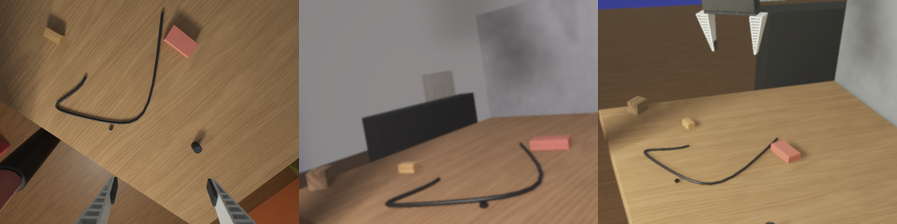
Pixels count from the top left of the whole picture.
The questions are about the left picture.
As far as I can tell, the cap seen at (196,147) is 17.7in from the camera.
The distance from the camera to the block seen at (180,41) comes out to 14.0in.
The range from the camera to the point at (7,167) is 16.5in.
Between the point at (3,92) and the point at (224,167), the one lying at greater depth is the point at (224,167).
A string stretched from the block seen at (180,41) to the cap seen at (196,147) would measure 10.9in.
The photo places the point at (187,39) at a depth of 14.0in.
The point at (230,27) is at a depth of 14.7in.
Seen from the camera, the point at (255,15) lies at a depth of 14.5in.
